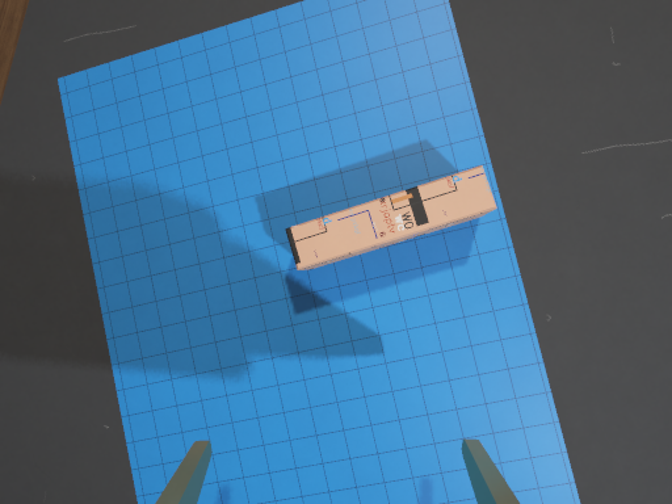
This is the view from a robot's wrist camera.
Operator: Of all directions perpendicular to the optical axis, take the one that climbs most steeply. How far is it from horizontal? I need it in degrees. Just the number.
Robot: 8
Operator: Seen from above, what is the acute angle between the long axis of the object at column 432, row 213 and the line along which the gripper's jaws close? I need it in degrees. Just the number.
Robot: 17
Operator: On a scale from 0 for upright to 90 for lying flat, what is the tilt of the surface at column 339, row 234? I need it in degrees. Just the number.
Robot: 90
